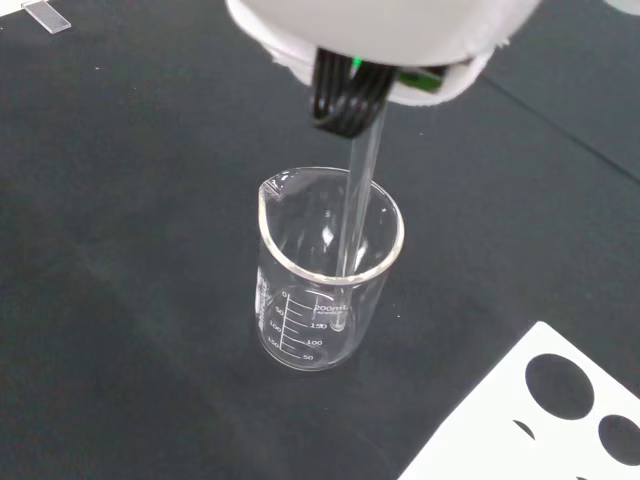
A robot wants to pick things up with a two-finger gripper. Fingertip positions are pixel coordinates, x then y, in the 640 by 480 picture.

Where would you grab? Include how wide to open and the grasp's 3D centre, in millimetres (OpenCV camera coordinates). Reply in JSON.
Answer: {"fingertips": [[233, 235], [410, 273]], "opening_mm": 90, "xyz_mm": [0, 7, 304]}

